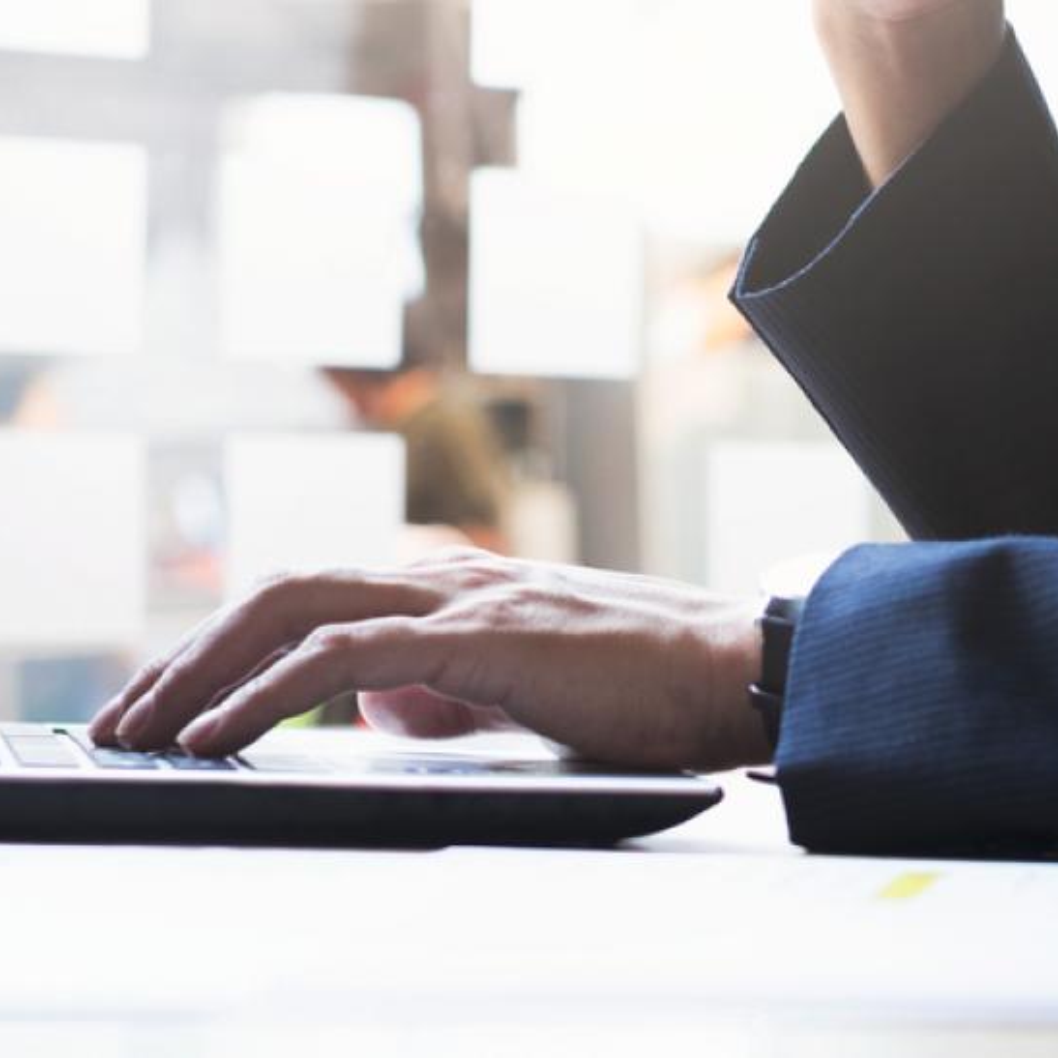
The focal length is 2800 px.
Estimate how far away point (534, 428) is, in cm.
81.9
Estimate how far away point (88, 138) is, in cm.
78.9
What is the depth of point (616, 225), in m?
0.83
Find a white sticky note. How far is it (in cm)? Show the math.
Location: (320, 229)
Edge pixels: (310, 362), (325, 95)
Size in the image = sqrt((325 - 310)^2 + (362 - 95)^2) = 267 px
True size: about 7.6 cm
Depth = focal length * true size / size in the image = 2800 * 7.6 / 267 = 79.7 cm
